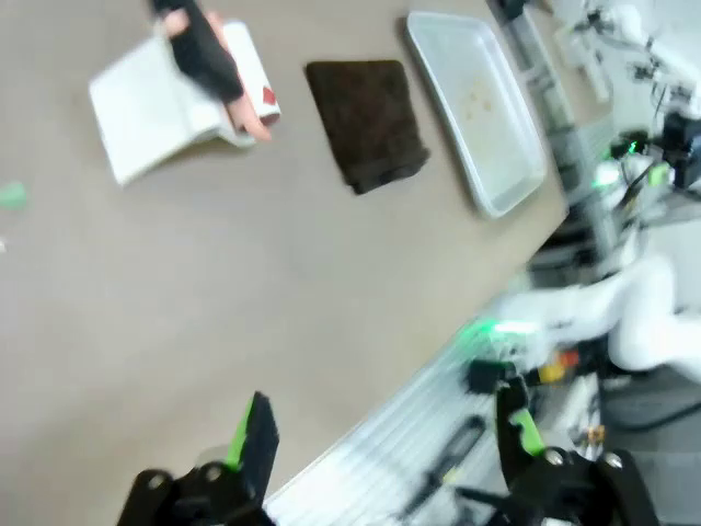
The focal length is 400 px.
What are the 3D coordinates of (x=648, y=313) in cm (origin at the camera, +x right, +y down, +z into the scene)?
(65.0, 9.8, 68.8)

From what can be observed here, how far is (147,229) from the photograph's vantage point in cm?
31.1

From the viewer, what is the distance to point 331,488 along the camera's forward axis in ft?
1.83

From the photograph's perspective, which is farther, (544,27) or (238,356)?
(544,27)

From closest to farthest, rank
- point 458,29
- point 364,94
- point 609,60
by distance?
point 364,94 < point 458,29 < point 609,60

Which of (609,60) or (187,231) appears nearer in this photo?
(187,231)

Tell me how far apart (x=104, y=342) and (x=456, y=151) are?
551 mm

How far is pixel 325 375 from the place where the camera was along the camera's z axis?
0.42 meters

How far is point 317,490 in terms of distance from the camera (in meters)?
0.54

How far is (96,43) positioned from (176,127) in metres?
0.15

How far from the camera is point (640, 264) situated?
75.5cm

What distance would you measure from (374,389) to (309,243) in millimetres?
188

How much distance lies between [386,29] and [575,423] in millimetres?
1108

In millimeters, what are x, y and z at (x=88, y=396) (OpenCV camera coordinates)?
(-212, 103, 262)

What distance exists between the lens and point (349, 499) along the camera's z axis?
0.58 meters

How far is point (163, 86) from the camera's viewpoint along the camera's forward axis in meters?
0.27

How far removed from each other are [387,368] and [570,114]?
1.87 metres

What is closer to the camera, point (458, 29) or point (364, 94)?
point (364, 94)

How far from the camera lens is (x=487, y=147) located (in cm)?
66.6

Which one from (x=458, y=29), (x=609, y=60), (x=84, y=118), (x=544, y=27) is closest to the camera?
(x=84, y=118)

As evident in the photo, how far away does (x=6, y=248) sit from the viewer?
0.753 feet

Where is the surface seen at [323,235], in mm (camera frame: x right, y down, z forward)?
(-29, -37, 429)

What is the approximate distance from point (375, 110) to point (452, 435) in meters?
0.65
